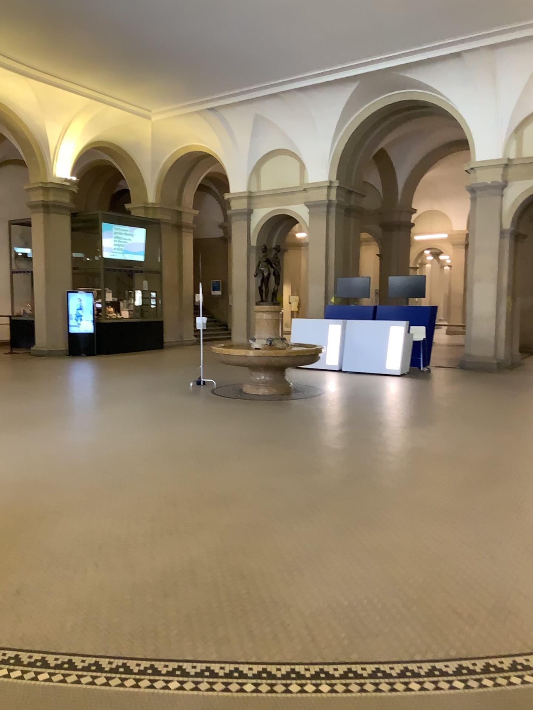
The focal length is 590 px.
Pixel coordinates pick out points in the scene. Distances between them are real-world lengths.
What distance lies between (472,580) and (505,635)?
0.56 meters

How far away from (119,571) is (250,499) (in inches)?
56.0

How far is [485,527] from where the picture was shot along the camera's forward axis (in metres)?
4.08

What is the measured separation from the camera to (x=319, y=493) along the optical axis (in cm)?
475

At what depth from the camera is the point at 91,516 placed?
166 inches

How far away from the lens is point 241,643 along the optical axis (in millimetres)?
2709

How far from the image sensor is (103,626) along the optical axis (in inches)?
112

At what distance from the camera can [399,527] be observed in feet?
13.4

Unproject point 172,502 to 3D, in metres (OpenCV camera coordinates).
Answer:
(-0.72, 1.19, 4.53)

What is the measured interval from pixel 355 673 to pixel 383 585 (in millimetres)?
834

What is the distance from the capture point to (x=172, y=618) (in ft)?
9.57

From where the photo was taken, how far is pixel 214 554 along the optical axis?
3635 millimetres

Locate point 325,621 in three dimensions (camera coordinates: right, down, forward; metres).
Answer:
(0.29, 1.35, 2.90)

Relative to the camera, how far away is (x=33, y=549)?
368cm

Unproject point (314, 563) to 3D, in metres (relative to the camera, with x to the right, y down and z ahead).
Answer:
(0.29, 1.30, 3.53)
